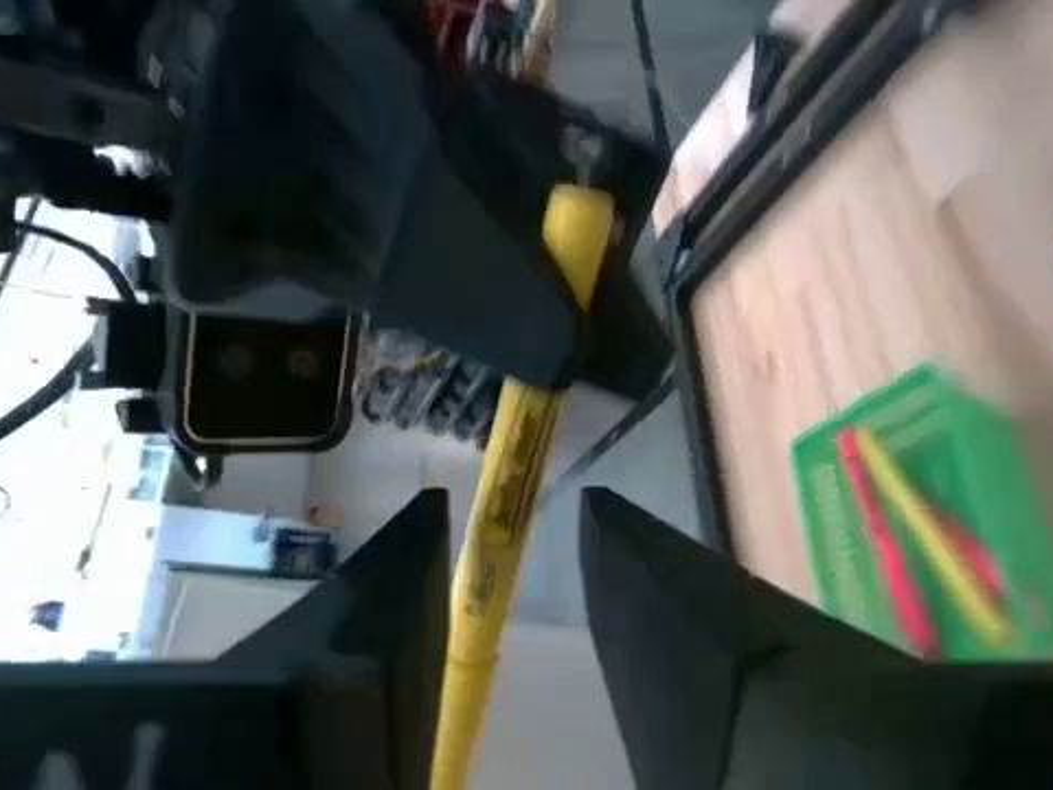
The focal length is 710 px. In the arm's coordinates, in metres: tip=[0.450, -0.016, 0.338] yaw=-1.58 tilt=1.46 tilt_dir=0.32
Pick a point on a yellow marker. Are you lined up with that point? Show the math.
Yellow marker: at (979, 611)
Going straight down, the gripper lands at: (521, 526)
Error right in the picture ≈ -0.138 m (measured parallel to the ground, though from here the point appears right of the landing spot)
Error up in the picture ≈ 0.141 m (measured parallel to the ground, though from here the point appears below the landing spot)
Picture right, in the arm's axes = (cos(yaw), sin(yaw)) = (cos(-1.58), sin(-1.58)) = (-0.009, -1.000)
Picture up, in the arm's axes = (-sin(yaw), cos(yaw)) = (1.000, -0.009)
Move = error right * picture right + error up * picture up = -0.138 * (-0.009, -1.000) + 0.141 * (1.000, -0.009) = (0.142, 0.137) m
Target = tip + move = (0.450, -0.016) + (0.142, 0.137) = (0.592, 0.121) m
Distance to move = sqrt(0.142^2 + 0.137^2) = 0.197 m
Lined up (within 0.02 m)? 0.197 >= 0.02, so no
